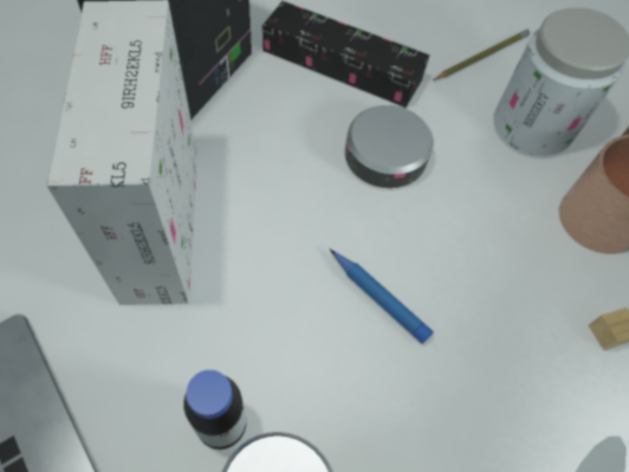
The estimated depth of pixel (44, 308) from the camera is 51.1cm.
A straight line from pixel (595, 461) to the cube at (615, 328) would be 15.4cm long.
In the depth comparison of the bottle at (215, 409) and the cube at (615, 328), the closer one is the bottle.
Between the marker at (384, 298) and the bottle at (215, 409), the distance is 19.8cm.
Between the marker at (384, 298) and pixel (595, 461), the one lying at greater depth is the marker at (384, 298).
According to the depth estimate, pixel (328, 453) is 46.9cm from the camera.
